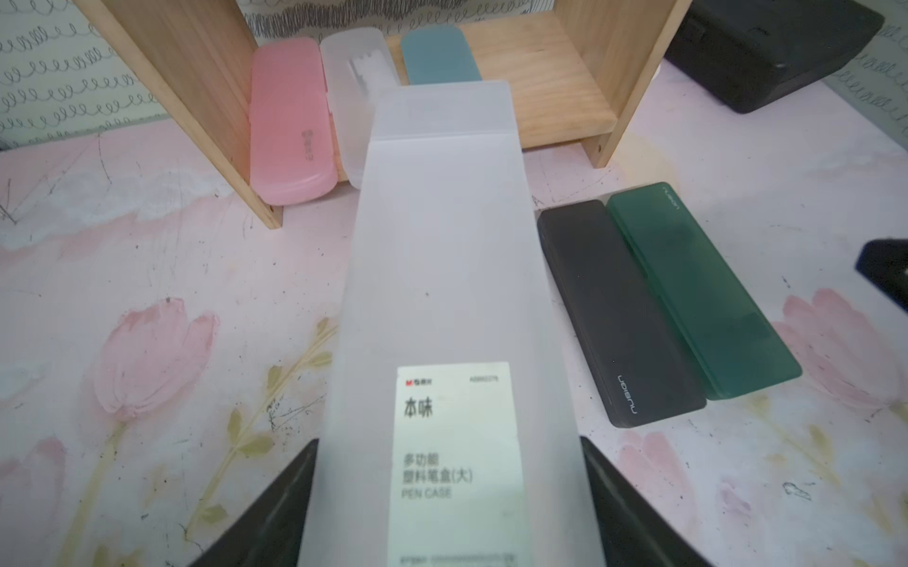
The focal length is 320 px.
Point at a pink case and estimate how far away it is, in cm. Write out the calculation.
Location: (291, 160)
Edges: (250, 126), (329, 116)
Size in pixels = √((329 - 250)² + (126 - 116)²) = 80 px
Physical size ≈ 7.7 cm
Distance from the camera = focal length · physical size / size in pixels = 320 · 7.7 / 80 = 30.8 cm
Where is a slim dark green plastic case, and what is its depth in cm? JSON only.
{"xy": [742, 355], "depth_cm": 25.8}
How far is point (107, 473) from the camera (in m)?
0.261
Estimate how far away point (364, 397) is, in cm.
9.7
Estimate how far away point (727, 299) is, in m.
0.279
